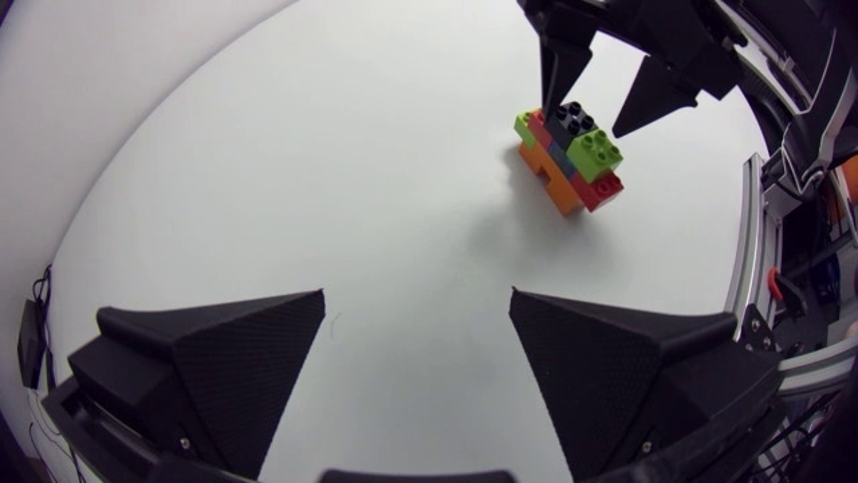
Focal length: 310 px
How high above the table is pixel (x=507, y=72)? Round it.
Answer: approx. 0 centimeters
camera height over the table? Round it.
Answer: approx. 24 centimeters
